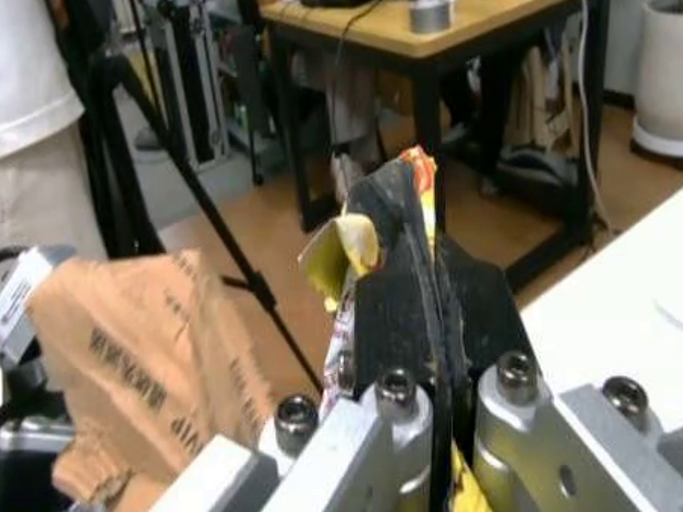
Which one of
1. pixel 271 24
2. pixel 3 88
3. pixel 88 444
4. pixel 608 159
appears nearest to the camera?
pixel 88 444

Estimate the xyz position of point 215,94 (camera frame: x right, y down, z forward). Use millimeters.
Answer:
(-709, -689, 2832)

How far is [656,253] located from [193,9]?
263.7cm

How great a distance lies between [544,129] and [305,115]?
42.58 inches

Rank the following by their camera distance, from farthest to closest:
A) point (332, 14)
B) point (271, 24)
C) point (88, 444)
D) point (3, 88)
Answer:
point (271, 24), point (332, 14), point (3, 88), point (88, 444)

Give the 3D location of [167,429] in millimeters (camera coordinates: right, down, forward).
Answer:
(-74, 56, 214)

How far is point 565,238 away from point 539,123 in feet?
1.953

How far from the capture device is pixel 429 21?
1.186m

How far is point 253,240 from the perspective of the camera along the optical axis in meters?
2.238

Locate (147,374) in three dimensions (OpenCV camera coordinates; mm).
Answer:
(-84, 39, 220)

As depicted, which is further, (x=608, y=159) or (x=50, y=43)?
(x=608, y=159)

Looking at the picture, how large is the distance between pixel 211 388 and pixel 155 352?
0.028 meters

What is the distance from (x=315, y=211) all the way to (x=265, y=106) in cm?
40.3

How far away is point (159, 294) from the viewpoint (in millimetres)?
229

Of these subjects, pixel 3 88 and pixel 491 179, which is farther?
pixel 491 179

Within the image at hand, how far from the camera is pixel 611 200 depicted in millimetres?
1963

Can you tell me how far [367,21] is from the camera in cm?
141.1

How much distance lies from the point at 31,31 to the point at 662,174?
88.67 inches

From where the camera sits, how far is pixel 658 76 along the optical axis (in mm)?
1957

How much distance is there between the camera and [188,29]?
264.1cm

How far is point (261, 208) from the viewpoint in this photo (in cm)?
244.7

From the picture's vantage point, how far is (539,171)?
183.8 centimetres

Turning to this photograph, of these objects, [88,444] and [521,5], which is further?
[521,5]
